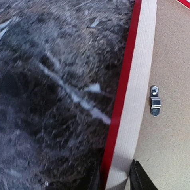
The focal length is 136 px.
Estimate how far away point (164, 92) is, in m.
0.110
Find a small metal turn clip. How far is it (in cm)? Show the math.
Pixel: (154, 101)
Edge pixels: (154, 85), (155, 116)
Size in the image = √((155 − 154)² + (116 − 85)²) = 31 px
True size ≈ 2.5 cm
Distance = focal length × true size / size in the image = 136 × 2.5 / 31 = 11.0 cm
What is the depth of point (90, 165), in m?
0.097
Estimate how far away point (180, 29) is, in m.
0.120
